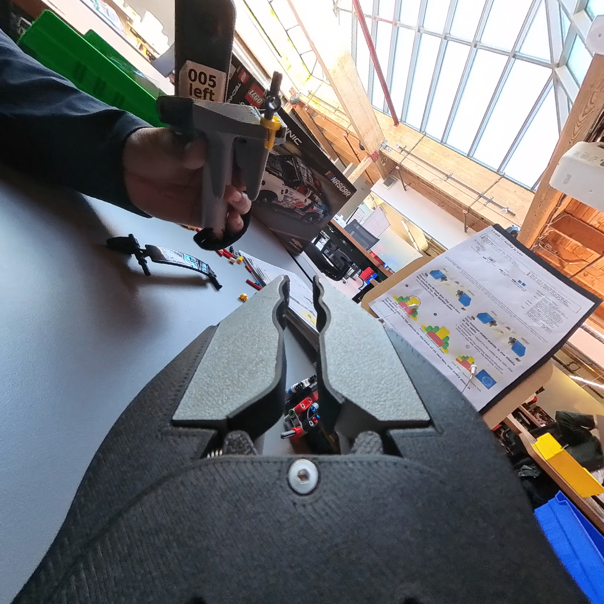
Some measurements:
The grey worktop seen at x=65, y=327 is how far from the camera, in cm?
16.2
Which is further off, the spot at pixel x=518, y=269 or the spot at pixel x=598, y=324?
spot at pixel x=598, y=324
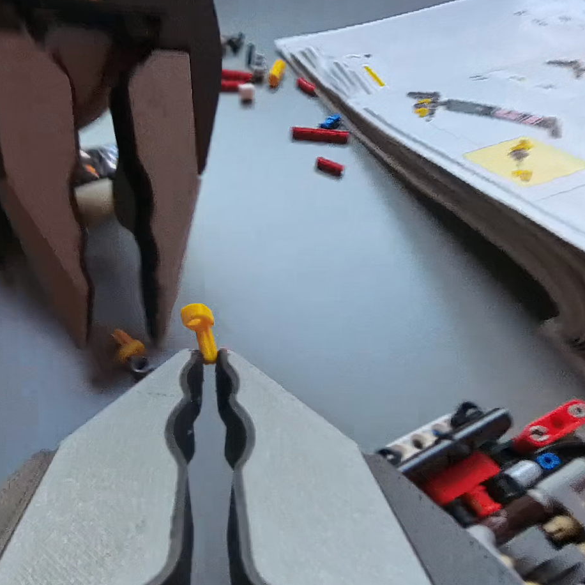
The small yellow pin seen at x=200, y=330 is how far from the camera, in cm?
14.4
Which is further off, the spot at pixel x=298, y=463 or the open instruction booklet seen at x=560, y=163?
open instruction booklet seen at x=560, y=163
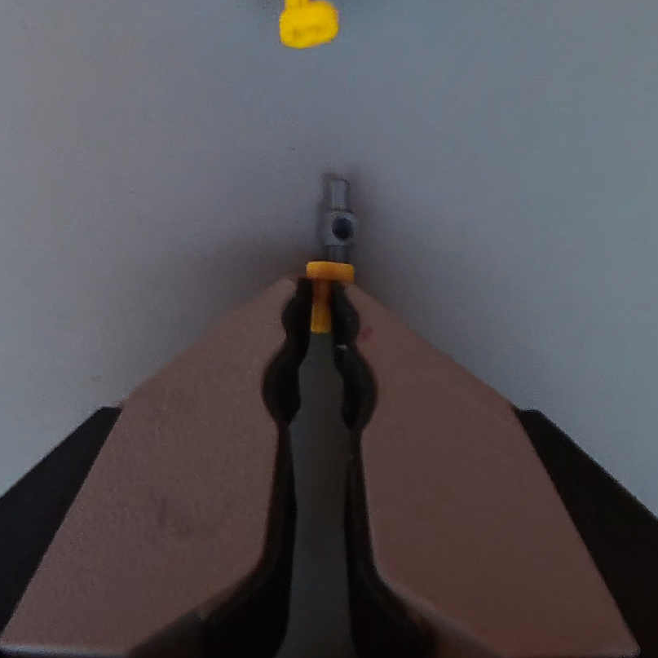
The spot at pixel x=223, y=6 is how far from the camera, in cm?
15.8
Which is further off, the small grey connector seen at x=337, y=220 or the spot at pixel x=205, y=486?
small grey connector seen at x=337, y=220
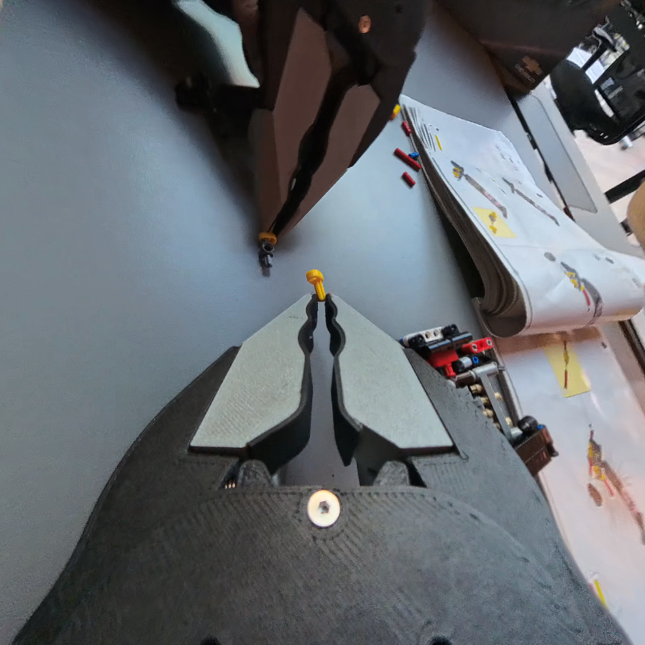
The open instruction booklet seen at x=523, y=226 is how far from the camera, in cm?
26.1
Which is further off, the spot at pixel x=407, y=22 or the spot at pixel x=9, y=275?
spot at pixel x=407, y=22
